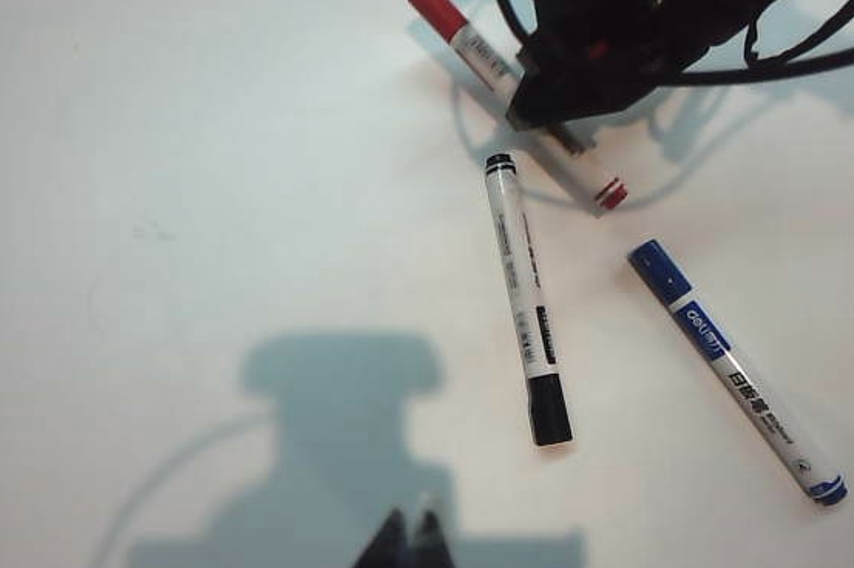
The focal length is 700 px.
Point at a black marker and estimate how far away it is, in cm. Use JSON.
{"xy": [522, 295], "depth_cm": 34.3}
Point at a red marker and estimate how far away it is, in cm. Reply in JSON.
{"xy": [454, 34], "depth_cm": 34.1}
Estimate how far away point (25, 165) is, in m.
0.359
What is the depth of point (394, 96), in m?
0.376
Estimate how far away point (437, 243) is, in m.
0.355
